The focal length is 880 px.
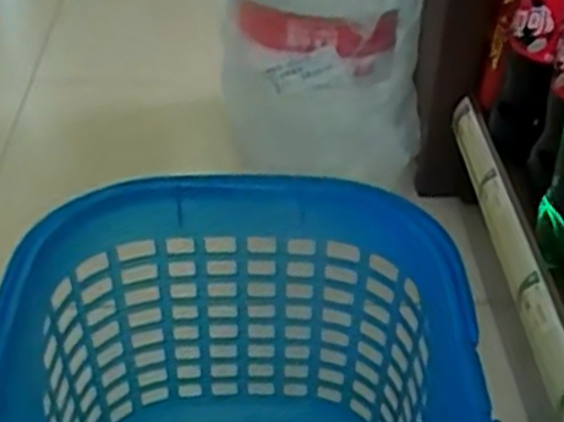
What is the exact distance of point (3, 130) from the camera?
1.23 meters

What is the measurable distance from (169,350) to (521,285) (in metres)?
0.32

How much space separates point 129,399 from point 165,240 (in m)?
0.17

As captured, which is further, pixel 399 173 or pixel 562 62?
pixel 399 173

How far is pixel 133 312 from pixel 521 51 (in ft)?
1.44

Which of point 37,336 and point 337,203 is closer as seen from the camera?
point 37,336

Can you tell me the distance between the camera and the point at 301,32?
103.9 cm

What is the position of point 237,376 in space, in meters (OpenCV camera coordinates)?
(-0.040, 0.152, 0.805)

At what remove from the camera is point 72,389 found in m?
0.72

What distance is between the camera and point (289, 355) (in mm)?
794

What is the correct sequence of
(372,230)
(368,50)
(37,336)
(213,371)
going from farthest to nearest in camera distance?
(368,50) > (213,371) > (372,230) > (37,336)

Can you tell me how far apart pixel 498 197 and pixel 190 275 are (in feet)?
1.12

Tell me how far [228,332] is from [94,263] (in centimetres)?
14.3

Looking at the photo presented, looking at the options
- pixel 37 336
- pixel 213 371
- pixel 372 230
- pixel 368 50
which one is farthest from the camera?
pixel 368 50

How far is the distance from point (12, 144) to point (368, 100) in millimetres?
505

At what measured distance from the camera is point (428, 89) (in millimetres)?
1092

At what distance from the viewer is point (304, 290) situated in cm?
75.4

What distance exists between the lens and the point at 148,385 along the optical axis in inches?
31.21

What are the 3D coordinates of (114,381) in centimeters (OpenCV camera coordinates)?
(-14.6, 14.9, 77.1)

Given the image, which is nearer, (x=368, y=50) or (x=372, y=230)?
(x=372, y=230)

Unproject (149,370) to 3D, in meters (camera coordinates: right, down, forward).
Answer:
(-0.117, 0.142, 0.784)

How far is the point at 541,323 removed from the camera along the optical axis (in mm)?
755

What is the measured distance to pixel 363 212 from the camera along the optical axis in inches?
27.88
